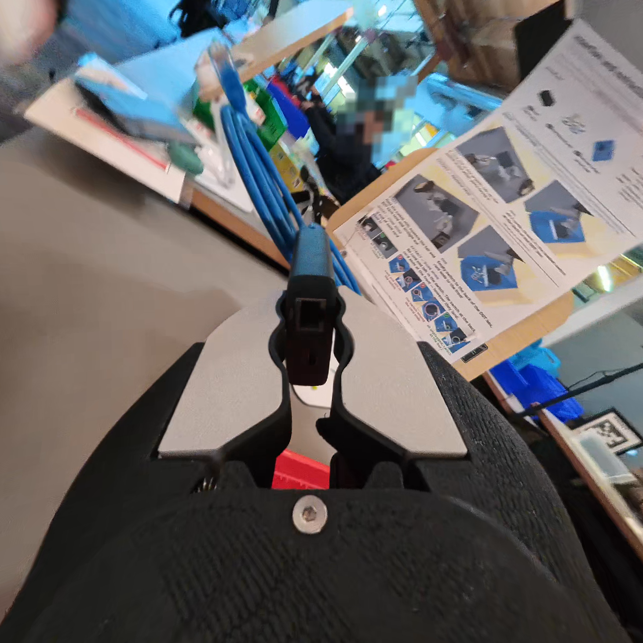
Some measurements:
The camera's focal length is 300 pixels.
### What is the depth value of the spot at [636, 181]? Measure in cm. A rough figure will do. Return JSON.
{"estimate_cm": 40}

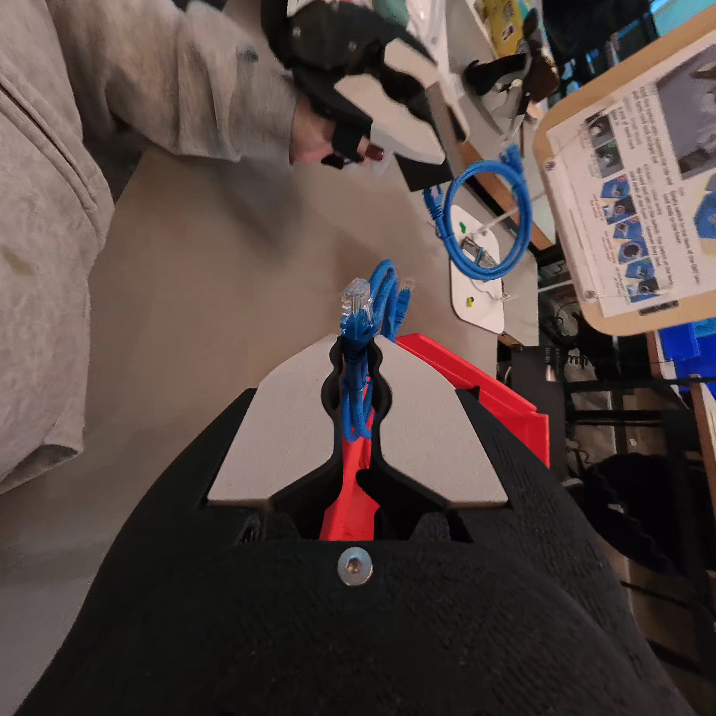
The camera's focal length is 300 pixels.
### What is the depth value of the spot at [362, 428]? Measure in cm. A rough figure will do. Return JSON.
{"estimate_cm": 15}

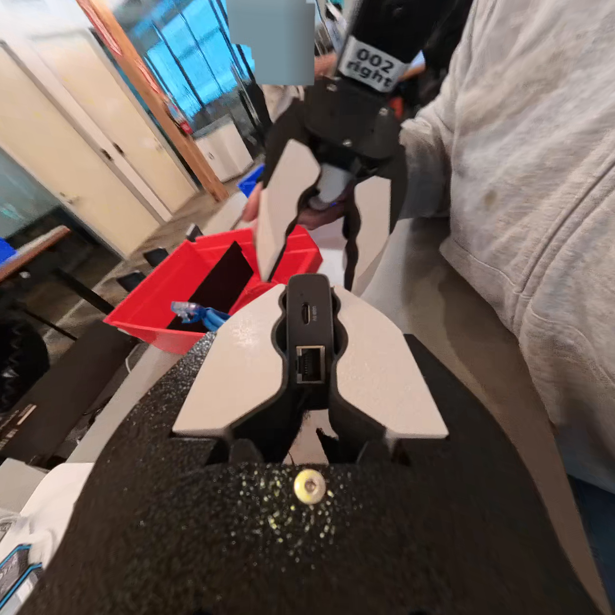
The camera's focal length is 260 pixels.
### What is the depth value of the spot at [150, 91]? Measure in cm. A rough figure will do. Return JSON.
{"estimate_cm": 292}

